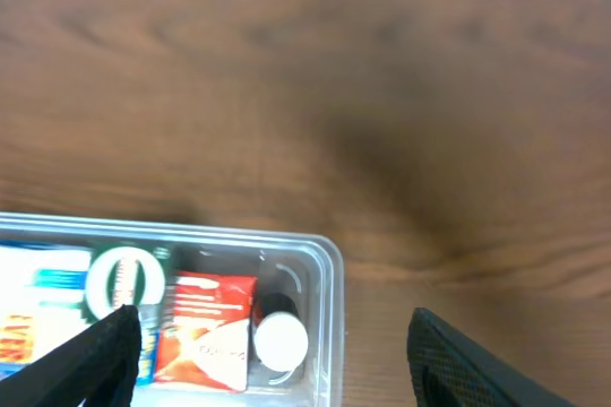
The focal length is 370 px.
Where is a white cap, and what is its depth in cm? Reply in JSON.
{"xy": [281, 334], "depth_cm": 21.3}
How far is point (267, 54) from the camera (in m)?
0.39
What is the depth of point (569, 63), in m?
0.39
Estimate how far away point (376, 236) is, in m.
0.34
